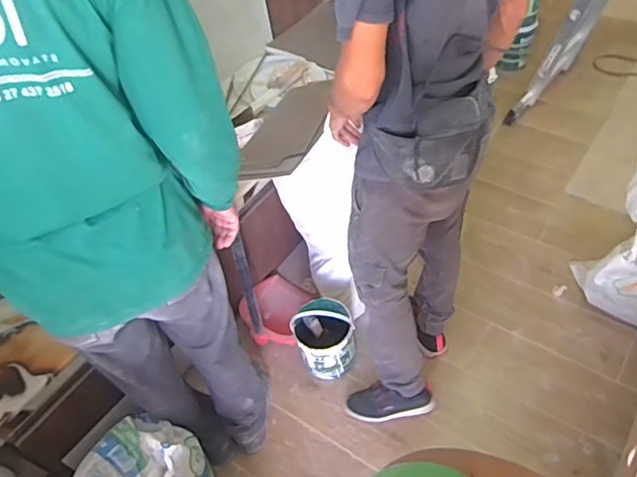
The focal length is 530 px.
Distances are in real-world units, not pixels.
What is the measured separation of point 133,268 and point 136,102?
262 mm

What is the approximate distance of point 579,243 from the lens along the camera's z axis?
1862 millimetres

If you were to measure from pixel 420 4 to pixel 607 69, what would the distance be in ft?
7.017

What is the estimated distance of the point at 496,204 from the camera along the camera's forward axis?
6.490 ft

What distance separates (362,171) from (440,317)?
2.140 ft

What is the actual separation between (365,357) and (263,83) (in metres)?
0.977

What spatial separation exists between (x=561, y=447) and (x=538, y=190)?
99.3cm

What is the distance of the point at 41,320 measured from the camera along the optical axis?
87.1cm

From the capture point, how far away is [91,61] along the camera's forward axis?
63.2 cm

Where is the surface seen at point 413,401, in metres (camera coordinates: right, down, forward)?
(0.266, 0.458, 1.418)

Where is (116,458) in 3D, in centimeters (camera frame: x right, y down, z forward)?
(-46.0, 51.0, 119.2)

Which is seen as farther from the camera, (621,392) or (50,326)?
(621,392)

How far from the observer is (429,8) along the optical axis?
0.766 meters

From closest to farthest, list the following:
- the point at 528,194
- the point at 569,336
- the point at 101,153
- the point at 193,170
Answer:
the point at 101,153
the point at 193,170
the point at 569,336
the point at 528,194

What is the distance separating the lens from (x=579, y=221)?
6.227 feet

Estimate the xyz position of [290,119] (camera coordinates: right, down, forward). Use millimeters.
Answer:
(-84, -376, 1756)

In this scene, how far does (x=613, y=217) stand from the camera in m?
1.893

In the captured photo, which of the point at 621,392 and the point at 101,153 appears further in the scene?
the point at 621,392

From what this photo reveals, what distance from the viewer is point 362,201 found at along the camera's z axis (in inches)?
41.96

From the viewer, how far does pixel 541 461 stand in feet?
4.486

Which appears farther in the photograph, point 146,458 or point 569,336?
point 569,336

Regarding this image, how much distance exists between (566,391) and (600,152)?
1128mm

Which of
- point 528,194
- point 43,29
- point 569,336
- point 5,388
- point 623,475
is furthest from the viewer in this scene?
point 528,194
